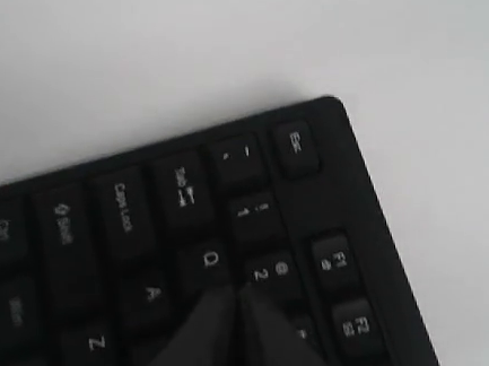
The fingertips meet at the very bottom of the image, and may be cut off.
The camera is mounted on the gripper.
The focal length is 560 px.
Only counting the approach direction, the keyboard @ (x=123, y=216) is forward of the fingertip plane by 6 centimetres.
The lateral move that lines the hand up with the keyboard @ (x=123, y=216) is 3 centimetres left.
